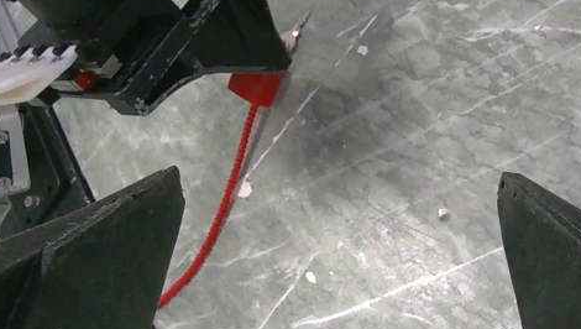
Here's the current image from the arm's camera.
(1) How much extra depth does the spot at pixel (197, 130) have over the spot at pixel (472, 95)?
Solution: The spot at pixel (197, 130) is farther by 5.2 in.
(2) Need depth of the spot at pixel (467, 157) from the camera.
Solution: Looks like 11.0 in.
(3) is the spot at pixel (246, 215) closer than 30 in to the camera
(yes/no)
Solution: Yes.
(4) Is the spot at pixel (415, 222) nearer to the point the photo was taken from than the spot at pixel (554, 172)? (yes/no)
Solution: No.
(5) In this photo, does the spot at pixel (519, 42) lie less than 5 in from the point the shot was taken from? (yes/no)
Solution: No.
